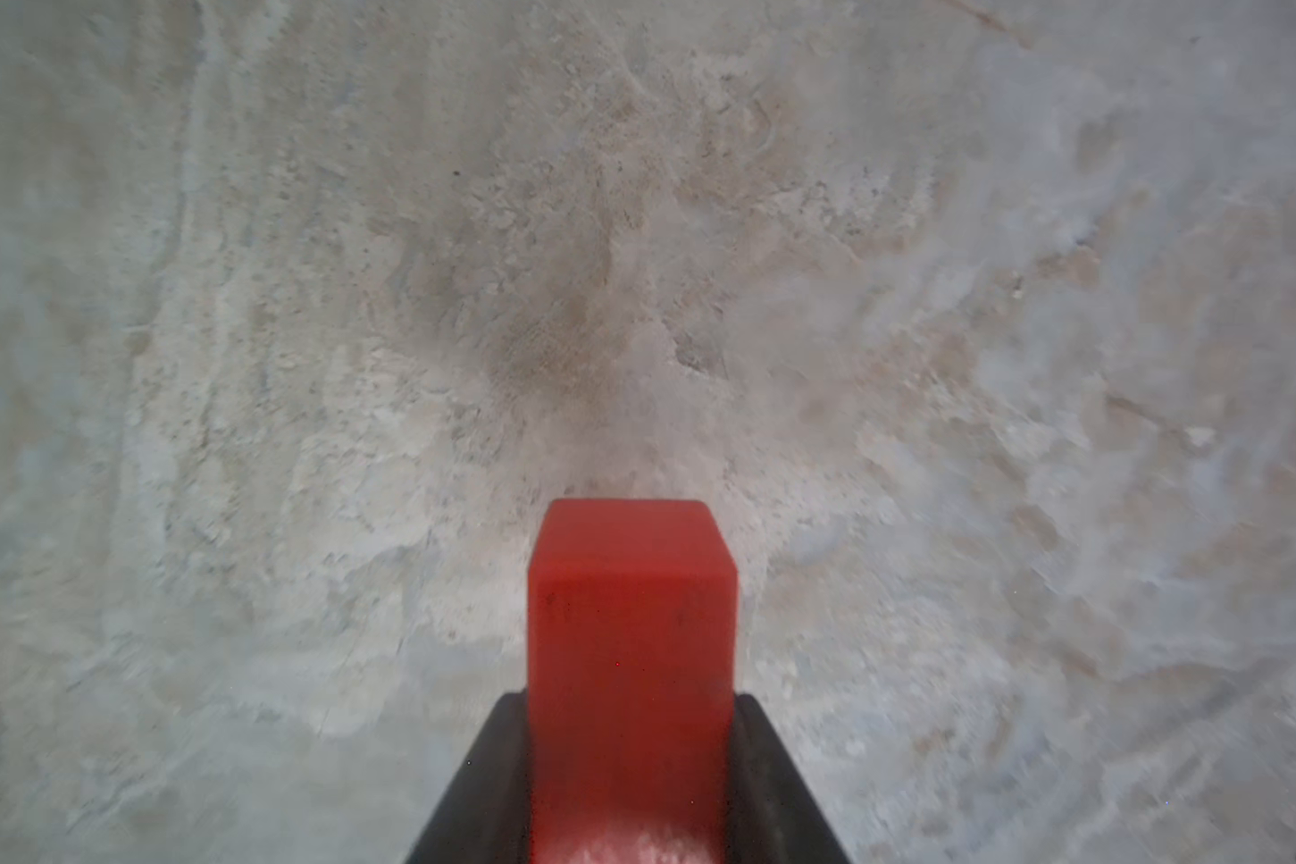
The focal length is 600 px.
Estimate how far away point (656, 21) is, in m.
0.141
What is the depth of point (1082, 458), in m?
0.161
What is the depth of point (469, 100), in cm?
14.0
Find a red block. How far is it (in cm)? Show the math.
Position in the image: (631, 576)
Endpoints: (528, 689), (732, 692)
Size in the image = √((732 − 528)² + (692 − 689)²) = 204 px
Real size ≈ 2.8 cm
Depth = focal length × real size / size in the image = 600 × 2.8 / 204 = 8.2 cm
